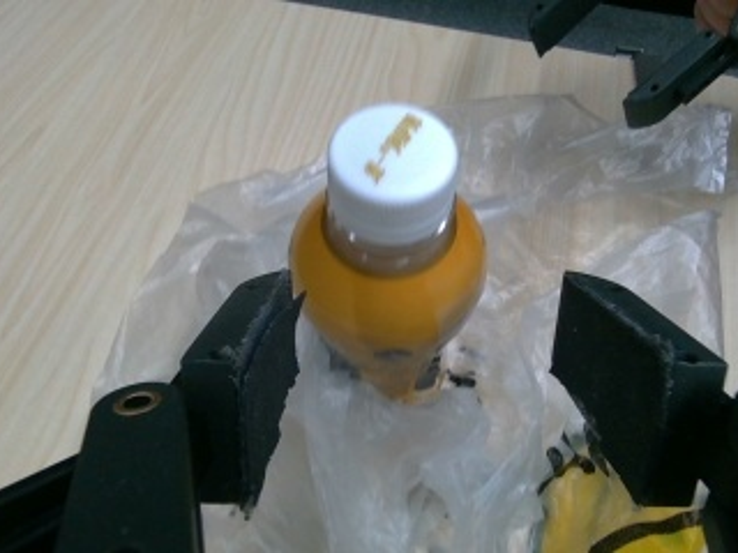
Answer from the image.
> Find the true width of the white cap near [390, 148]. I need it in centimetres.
Roughly 2.8 cm.
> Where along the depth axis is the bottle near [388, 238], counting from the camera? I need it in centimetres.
It's roughly 11.7 cm from the lens.
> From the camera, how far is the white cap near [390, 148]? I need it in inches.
Looks like 4.4 in.
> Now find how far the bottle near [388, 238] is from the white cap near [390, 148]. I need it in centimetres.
Approximately 2.0 cm.
